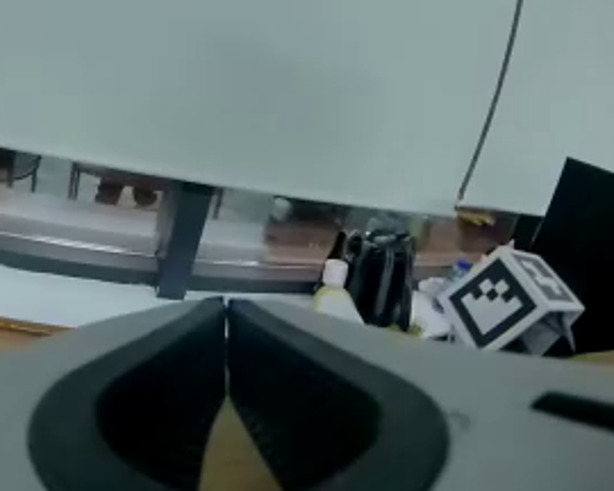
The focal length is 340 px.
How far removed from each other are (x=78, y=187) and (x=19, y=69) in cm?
62.5

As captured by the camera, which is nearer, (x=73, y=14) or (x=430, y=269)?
(x=73, y=14)

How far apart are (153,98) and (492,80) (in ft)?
3.272

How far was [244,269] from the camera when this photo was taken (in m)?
1.082

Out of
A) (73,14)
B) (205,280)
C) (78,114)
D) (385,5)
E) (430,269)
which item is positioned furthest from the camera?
(430,269)

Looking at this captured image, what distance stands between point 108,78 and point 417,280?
130.9 cm

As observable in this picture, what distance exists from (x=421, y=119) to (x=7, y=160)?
138.2 centimetres

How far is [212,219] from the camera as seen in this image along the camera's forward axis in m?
1.184

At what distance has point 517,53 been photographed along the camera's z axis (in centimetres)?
97.1

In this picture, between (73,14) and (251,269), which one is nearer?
(73,14)

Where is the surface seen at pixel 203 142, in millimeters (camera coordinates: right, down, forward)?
(-212, -209, 666)

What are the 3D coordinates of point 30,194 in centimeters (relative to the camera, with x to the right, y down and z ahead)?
(-93.2, -11.7, 93.8)

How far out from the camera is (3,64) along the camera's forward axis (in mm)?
408

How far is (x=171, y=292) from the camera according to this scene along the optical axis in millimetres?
892

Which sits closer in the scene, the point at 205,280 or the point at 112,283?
the point at 112,283

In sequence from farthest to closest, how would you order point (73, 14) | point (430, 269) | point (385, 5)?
point (430, 269)
point (385, 5)
point (73, 14)

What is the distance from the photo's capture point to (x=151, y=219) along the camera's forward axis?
106.6cm

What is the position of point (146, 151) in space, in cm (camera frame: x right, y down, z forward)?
(-32.1, -17.9, 62.4)

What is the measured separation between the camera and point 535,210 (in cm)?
147.7

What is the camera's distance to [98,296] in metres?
0.801

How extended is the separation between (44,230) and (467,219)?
179.9 cm

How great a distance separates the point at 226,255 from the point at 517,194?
44.56 inches

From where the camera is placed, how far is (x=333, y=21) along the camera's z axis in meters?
0.649
